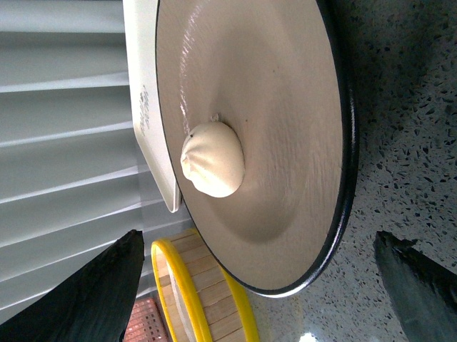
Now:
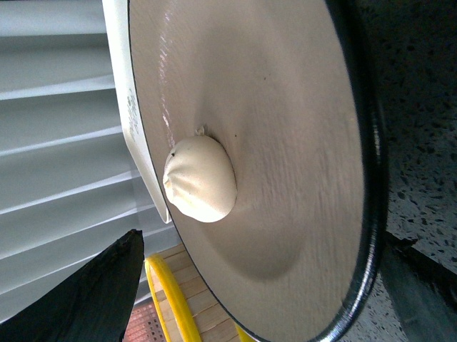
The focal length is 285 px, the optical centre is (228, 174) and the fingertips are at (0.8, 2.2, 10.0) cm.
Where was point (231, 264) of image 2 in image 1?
[237, 234]
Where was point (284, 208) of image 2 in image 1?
[285, 179]
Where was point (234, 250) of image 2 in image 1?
[240, 221]
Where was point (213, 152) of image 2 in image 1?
[226, 134]
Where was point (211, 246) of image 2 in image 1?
[220, 220]
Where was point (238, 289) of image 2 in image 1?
[243, 254]
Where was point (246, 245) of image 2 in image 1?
[251, 216]
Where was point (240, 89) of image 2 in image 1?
[252, 81]
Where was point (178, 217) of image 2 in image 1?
[192, 194]
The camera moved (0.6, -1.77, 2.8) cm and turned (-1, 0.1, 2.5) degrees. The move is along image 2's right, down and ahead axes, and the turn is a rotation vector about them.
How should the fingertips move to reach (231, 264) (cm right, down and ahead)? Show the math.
Same point in image 1: (237, 234)
Lens distortion: small
With the camera's turn undone = (237, 234) rotated by (1, -0.1, -2.5) degrees = (239, 228)
Shift in y = 228 - 264 = -36 px
Pixels from centre = 228 - 174 = 54 px
Depth = (focal length * move down - pixels from centre * move ahead) / shift = (285 * (-1.77) - 54 * 2.8) / (-36) = (-504.45 - 151.2) / (-36) = -655.65 / (-36) = 18.2 cm
Right of the camera = (x - centre x) * depth / focal length = (231 - 228) * 18.2 / 285 = 0.2 cm
Down from the camera = (y - centre y) * depth / focal length = (264 - 174) * 18.2 / 285 = 5.7 cm
Offset = (right, down, depth) - fingertips = (0.2, 5.7, 18.2) - (0.8, 2.2, 10.0) = (-0.6, 3.5, 8.2) cm
Between the fingers? no
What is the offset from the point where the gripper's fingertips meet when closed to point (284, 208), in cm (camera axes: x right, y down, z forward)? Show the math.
Same point in image 1: (285, 179)
Lens distortion: small
With the camera's turn undone = (285, 179) rotated by (1, -0.1, -2.5) degrees = (285, 172)
Shift in y = 172 - 208 = -36 px
Pixels from centre = 172 - 174 = -2 px
Depth = (focal length * move down - pixels from centre * move ahead) / shift = (285 * (-1.77) - (-2) * 2.8) / (-36) = (-504.45 - (-5.6)) / (-36) = -498.85 / (-36) = 13.9 cm
Right of the camera = (x - centre x) * depth / focal length = (284 - 228) * 13.9 / 285 = 2.7 cm
Down from the camera = (y - centre y) * depth / focal length = (208 - 174) * 13.9 / 285 = 1.7 cm
Offset = (right, down, depth) - fingertips = (2.7, 1.7, 13.9) - (0.8, 2.2, 10.0) = (1.9, -0.5, 3.9) cm
Between the fingers? no
